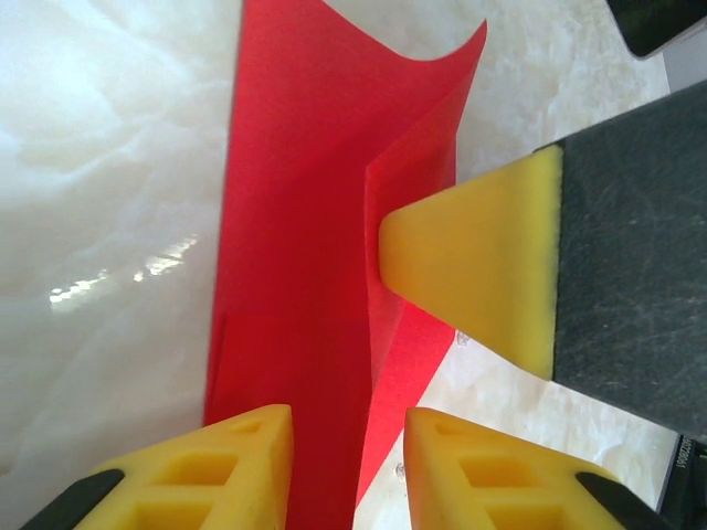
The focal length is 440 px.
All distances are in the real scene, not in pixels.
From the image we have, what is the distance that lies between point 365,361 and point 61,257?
81 millimetres

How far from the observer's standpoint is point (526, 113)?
0.216 m

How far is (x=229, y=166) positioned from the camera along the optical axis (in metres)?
0.106

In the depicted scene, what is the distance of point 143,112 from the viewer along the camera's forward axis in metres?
0.096

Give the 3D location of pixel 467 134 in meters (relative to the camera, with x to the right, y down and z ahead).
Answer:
(0.050, -0.055, 0.179)

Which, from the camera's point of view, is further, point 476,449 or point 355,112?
point 355,112

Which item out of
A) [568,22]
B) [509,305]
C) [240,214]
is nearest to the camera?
[509,305]

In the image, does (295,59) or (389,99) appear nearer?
(295,59)

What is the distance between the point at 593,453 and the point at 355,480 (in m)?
0.181

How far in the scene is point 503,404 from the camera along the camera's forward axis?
17.9 cm

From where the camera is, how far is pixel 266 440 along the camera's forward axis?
7.4 cm

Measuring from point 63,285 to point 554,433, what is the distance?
21.2 cm

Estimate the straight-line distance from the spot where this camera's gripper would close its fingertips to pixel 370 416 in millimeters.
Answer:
37

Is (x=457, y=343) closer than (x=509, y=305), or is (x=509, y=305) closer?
(x=509, y=305)

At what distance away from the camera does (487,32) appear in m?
0.197

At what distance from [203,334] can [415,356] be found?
7.3cm

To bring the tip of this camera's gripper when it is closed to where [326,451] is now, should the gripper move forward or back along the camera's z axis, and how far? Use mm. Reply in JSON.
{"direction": "forward", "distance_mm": 24}

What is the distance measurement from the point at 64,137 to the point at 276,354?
66 millimetres

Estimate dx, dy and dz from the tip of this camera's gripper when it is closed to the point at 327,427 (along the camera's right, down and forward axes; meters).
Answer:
(-0.006, 0.009, 0.025)

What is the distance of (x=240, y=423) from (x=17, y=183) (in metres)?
0.061

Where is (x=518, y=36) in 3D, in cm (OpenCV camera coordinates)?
(8.7, -11.7, 21.7)

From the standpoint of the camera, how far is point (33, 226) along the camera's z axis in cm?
8.1

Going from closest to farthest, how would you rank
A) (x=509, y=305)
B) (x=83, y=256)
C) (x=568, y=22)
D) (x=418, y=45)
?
(x=509, y=305)
(x=83, y=256)
(x=418, y=45)
(x=568, y=22)

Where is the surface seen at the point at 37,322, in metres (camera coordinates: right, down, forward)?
(-0.058, 0.010, 0.080)

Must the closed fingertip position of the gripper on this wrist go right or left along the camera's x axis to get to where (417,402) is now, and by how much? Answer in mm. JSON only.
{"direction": "right", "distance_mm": 22}

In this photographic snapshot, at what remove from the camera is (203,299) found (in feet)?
0.329

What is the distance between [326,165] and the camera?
12.5cm
